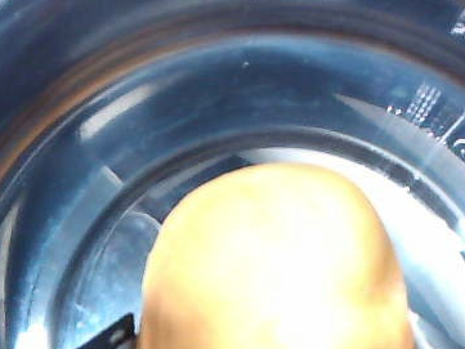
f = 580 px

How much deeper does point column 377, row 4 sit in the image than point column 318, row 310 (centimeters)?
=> 2.8
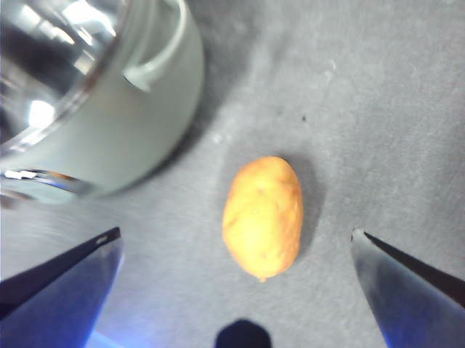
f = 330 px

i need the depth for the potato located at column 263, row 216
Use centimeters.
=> 23.5
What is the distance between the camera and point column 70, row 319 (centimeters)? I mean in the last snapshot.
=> 9.2
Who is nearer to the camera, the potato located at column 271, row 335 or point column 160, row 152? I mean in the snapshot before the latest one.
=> potato located at column 271, row 335
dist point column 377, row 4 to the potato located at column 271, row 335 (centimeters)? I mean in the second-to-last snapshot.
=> 7.3
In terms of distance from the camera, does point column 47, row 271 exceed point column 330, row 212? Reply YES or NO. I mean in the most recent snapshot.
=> NO
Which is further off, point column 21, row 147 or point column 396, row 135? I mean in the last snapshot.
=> point column 396, row 135
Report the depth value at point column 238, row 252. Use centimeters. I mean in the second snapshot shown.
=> 24.2
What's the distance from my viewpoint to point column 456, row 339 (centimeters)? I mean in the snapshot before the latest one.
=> 16.6
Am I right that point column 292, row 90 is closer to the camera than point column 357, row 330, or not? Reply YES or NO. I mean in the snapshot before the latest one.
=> NO
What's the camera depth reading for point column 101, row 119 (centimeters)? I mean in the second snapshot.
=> 23.1
